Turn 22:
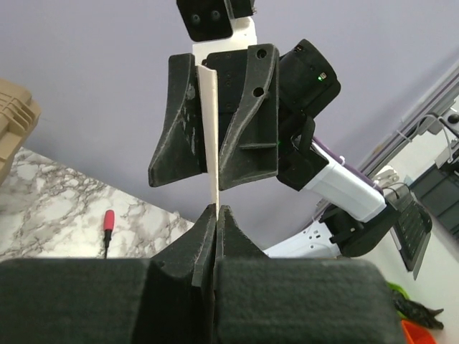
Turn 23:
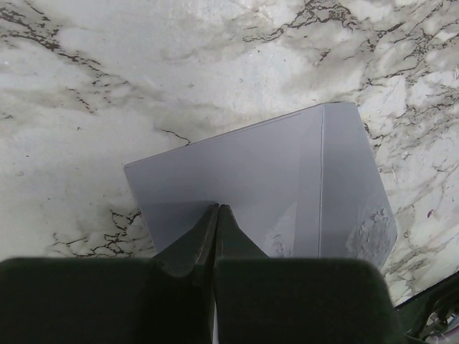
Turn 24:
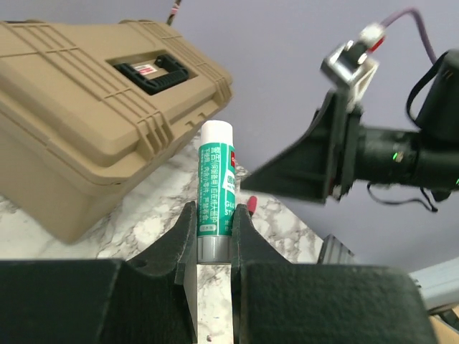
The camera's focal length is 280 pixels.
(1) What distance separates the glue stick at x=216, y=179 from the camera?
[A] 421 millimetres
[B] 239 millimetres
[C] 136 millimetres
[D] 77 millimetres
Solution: C
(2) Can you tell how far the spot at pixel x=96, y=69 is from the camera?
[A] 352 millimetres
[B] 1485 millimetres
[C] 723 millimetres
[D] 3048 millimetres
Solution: A
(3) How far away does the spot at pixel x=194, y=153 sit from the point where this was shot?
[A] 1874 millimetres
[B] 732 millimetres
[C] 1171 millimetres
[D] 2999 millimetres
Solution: B
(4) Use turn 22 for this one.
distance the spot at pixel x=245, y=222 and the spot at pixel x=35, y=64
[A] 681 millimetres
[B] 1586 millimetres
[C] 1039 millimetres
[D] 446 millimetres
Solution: A
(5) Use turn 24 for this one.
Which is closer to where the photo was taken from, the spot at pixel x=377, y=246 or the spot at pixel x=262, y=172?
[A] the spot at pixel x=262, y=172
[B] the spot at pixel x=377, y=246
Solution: A
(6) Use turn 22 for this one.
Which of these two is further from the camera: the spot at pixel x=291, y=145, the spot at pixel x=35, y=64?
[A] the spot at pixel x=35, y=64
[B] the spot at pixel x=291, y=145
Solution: A
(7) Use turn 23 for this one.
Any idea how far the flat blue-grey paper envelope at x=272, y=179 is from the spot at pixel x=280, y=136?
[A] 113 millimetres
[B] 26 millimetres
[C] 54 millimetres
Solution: B
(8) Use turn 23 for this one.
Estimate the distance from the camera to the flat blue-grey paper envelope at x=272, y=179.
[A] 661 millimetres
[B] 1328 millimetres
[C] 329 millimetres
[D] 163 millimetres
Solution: D
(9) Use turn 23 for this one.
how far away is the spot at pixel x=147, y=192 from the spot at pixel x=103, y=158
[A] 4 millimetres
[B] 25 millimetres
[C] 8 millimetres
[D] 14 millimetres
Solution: B
